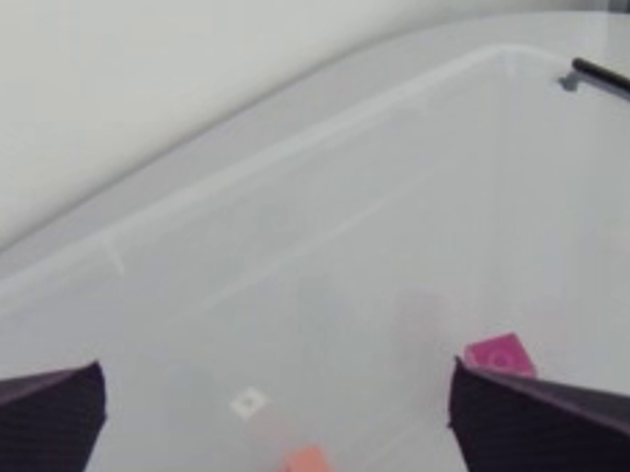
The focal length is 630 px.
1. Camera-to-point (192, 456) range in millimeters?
~257 mm
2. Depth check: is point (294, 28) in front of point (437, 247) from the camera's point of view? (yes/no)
no
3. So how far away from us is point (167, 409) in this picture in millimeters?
~235 mm
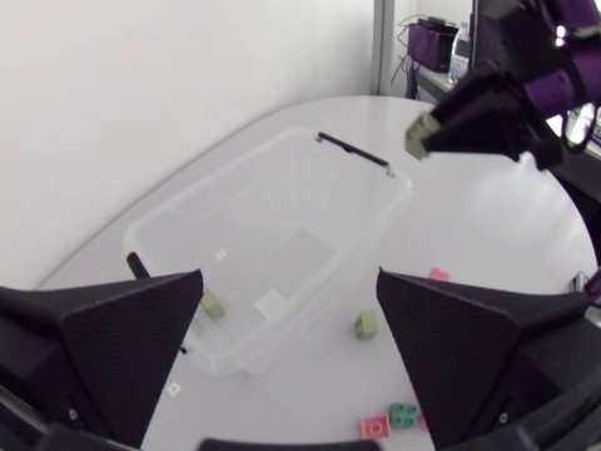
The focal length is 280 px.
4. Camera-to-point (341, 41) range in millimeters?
~945 mm
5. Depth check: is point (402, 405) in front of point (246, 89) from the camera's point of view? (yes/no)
yes
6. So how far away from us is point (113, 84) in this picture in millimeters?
~394 mm
